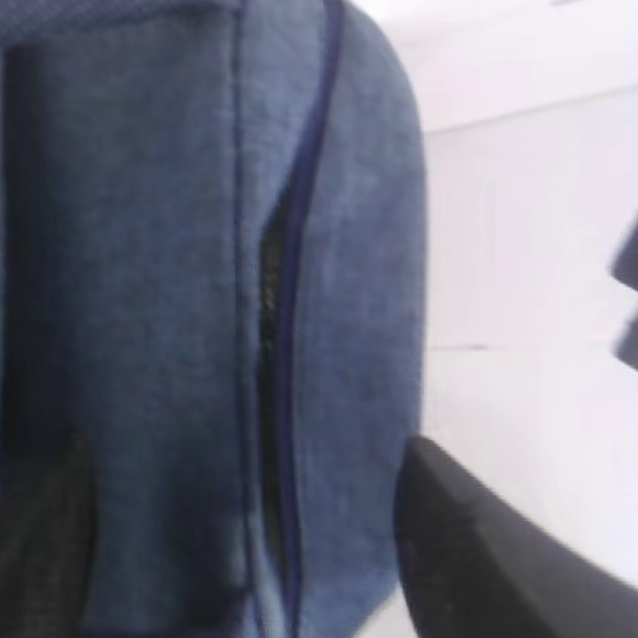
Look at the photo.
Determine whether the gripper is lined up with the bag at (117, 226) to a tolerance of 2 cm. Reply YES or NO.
NO.
